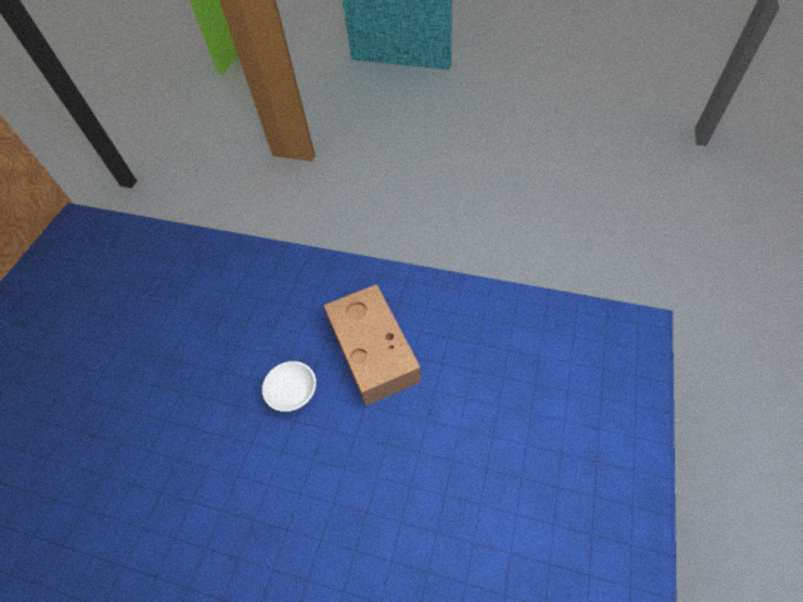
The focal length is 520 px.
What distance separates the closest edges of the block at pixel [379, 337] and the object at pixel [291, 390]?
approximately 2.5 inches

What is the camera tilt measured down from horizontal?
approximately 56°

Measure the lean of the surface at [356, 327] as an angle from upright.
approximately 90°

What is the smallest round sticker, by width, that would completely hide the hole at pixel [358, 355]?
approximately 1.2 inches

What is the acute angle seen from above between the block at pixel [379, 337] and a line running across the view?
approximately 66°

